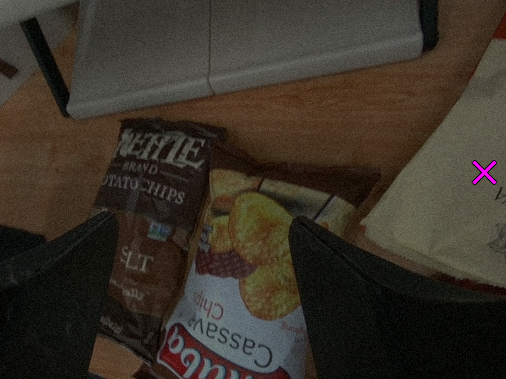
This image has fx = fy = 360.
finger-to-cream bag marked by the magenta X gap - 0.25 meters
